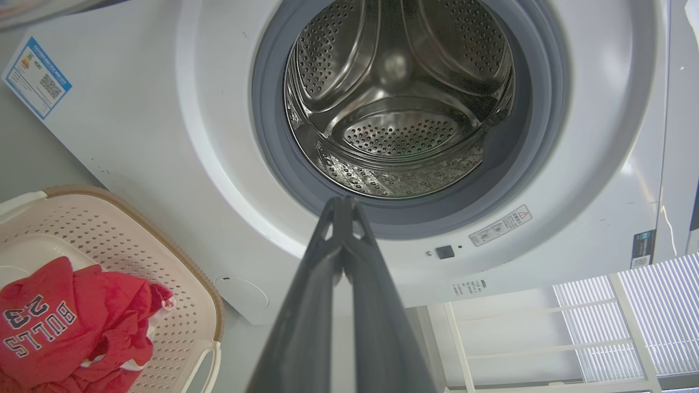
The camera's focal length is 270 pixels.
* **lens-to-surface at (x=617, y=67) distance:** 24 cm
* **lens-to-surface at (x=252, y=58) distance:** 30 cm
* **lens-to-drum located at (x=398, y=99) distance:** 68 cm
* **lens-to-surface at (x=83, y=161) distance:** 41 cm
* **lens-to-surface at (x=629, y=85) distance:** 24 cm
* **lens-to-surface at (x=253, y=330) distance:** 63 cm
